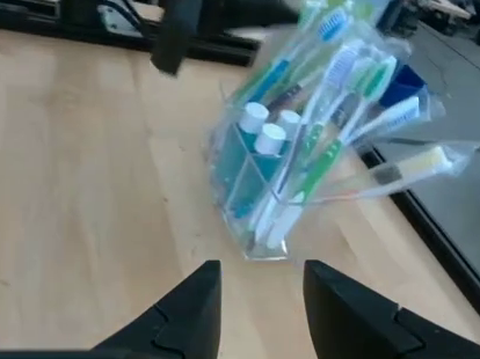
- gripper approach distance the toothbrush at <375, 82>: 19.2 centimeters.
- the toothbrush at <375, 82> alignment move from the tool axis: 9.8 centimeters right, 4.7 centimeters up.
